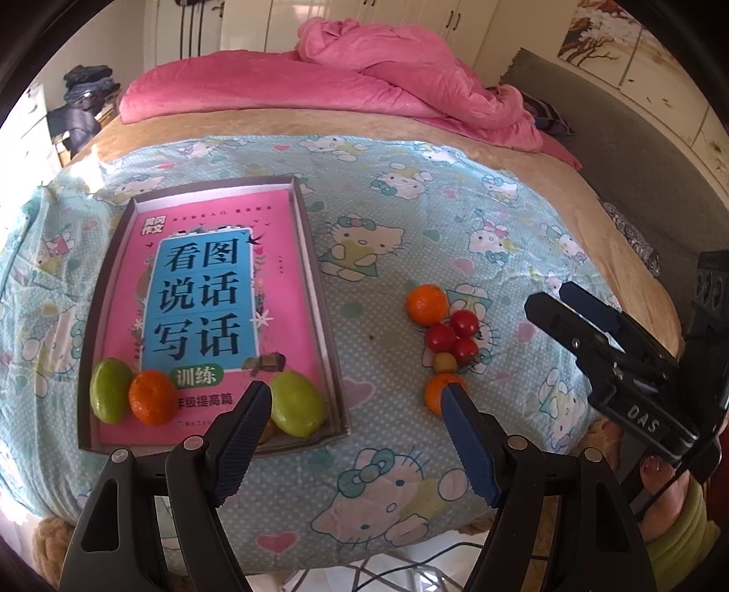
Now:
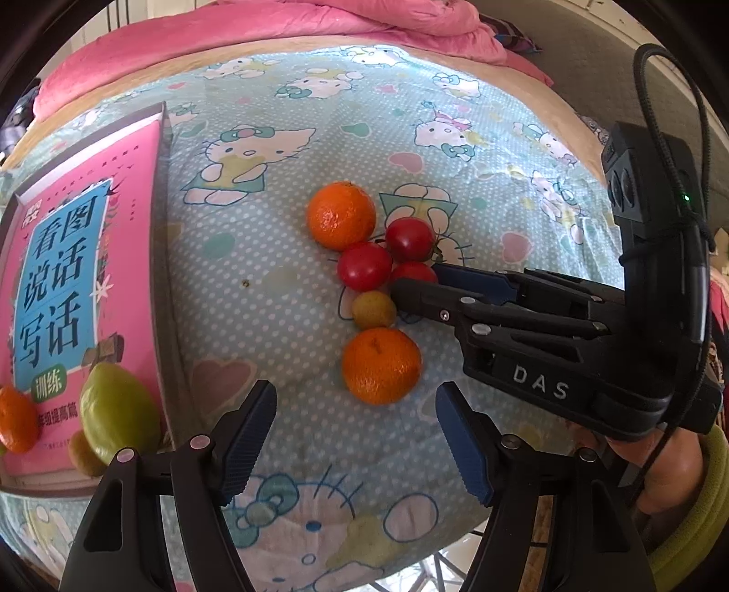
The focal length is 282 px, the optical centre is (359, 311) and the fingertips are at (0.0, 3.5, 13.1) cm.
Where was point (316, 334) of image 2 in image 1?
[409, 373]
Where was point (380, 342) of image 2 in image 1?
[448, 380]
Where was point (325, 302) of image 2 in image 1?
[414, 355]
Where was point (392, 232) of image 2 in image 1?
[454, 318]
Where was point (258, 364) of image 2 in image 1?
[376, 386]
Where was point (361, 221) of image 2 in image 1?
[441, 312]
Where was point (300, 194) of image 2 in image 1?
[399, 283]
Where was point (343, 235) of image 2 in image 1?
[430, 318]
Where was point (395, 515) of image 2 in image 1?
[445, 481]
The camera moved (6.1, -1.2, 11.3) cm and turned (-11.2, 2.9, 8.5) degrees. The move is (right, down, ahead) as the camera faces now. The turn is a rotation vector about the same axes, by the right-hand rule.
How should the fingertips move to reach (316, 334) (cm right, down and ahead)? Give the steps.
In image 1: (409, 373)
Lens distortion: small
With the camera's turn undone = (409, 373) rotated by (11.2, -2.9, -8.5) degrees = (398, 310)
Disparity in x = 398 - 316 = 82 px
Pixels from centre = 398 - 359 = 39 px
Depth = (focal length * move right - pixels from centre * move ahead) / disparity = (282 * 6.1 - 39 * 11.3) / 82 = (1720.2 - 440.7) / 82 = 1279.5 / 82 = 15.6 cm
Right of the camera = (x - centre x) * depth / focal length = (316 - 359) * 15.6 / 282 = -2.4 cm
Down from the camera = (y - centre y) * depth / focal length = (334 - 311) * 15.6 / 282 = 1.3 cm
From the fingertips = (right, down, depth) - fingertips = (-2.4, 1.3, 15.6) - (0.0, 3.5, 13.1) = (-2.4, -2.2, 2.5) cm
Would the fingertips close on that exact spot? no
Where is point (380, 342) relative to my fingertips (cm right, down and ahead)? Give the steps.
In image 1: (448, 380)
Lens distortion: too large to triangulate
Depth ≈ 13.0 cm
Right of the camera = (x - centre x) * depth / focal length = (380 - 359) * 13.0 / 282 = 1.0 cm
Down from the camera = (y - centre y) * depth / focal length = (342 - 311) * 13.0 / 282 = 1.4 cm
From the fingertips = (right, down, depth) - fingertips = (1.0, 1.4, 13.0) - (0.0, 3.5, 13.1) = (1.0, -2.1, -0.1) cm
Would the fingertips close on that exact spot? no
